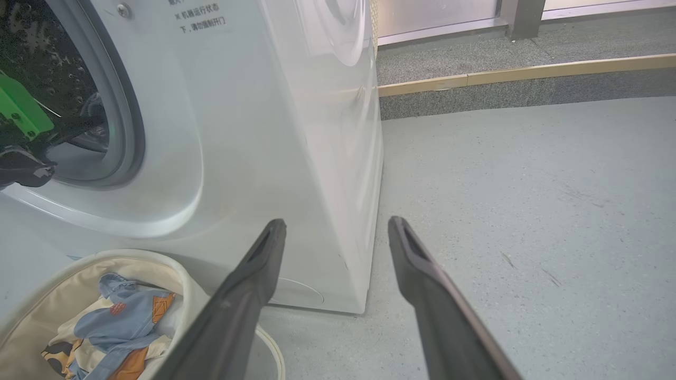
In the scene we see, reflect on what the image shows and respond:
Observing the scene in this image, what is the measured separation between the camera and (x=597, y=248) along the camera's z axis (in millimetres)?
439

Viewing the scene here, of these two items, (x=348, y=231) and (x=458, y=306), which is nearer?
(x=458, y=306)

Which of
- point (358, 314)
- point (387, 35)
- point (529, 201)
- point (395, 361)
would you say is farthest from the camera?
point (387, 35)

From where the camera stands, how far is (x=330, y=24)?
248 millimetres

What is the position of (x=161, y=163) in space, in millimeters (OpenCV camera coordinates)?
(-181, -25, 266)

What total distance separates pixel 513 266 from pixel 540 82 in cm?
60.3

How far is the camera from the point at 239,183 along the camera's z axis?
0.231m

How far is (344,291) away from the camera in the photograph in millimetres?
362

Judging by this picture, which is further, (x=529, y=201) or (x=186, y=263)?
(x=529, y=201)

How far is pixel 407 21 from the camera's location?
3.374 feet

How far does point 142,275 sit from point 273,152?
0.363 metres

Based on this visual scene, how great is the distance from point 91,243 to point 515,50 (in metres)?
1.200

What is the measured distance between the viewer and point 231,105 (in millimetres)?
173

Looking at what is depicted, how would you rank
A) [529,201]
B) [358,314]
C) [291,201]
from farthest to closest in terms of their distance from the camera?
1. [529,201]
2. [358,314]
3. [291,201]

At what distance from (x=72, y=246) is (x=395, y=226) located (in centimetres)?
63.4

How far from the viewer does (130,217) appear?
36.5cm

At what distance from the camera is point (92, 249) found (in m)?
0.445

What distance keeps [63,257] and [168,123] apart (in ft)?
1.762

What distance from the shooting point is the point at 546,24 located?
0.866 m

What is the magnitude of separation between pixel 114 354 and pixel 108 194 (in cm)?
21.6

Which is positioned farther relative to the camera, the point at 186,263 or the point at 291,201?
the point at 186,263

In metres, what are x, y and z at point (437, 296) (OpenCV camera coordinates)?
(0.027, 0.029, 0.069)

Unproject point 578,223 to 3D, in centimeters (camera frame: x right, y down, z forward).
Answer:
(47.1, 7.0, 48.3)
